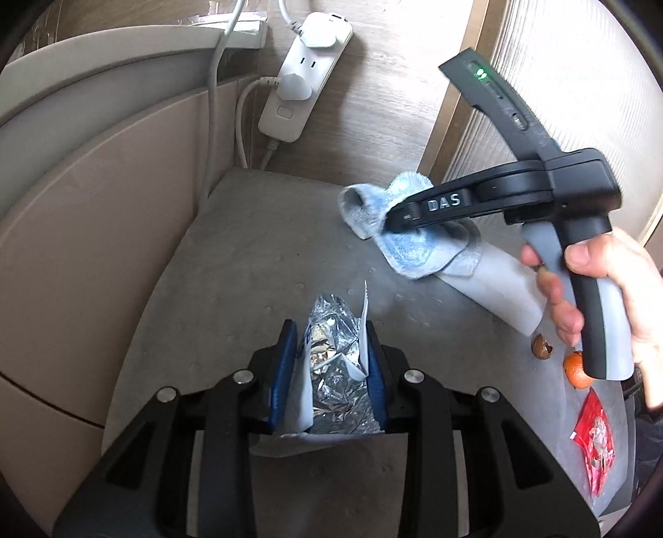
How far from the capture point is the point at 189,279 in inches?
5.72

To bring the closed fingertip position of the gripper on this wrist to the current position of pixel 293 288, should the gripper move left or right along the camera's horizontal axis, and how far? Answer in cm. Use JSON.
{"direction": "left", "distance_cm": 2.0}

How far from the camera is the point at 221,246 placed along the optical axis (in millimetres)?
169

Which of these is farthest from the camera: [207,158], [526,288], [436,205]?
[207,158]

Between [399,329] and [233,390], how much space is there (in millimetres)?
111

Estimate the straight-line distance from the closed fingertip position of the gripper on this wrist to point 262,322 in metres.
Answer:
0.037

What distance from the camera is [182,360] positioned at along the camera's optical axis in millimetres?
111

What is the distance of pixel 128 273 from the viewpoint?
0.381 ft

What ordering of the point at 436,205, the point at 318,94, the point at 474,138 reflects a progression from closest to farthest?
the point at 436,205 < the point at 318,94 < the point at 474,138

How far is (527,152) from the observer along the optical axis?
86 millimetres

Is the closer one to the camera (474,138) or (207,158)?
(207,158)

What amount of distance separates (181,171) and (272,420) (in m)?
0.174

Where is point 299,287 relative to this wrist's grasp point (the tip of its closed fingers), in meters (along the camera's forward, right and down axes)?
(0.029, -0.017, -0.024)

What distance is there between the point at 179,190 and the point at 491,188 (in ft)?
0.646

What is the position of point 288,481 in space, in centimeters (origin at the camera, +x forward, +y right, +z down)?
(8.3, -1.7, 9.4)

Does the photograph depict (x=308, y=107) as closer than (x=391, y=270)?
No

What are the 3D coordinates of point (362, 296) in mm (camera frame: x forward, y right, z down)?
(163, 23, 17)

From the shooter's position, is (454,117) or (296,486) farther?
(454,117)

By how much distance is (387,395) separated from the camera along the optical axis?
7.0cm

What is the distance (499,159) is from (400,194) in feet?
0.765

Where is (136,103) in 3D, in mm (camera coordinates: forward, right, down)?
(90, -107, -94)

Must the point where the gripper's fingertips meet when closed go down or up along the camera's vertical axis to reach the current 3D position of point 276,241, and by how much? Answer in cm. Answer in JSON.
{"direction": "up", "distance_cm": 5.6}

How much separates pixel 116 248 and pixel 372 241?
180 mm

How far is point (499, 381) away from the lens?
13.2 centimetres

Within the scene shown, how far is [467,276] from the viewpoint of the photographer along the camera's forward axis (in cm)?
17.2

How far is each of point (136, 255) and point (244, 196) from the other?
11.6cm

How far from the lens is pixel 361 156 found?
0.310 metres
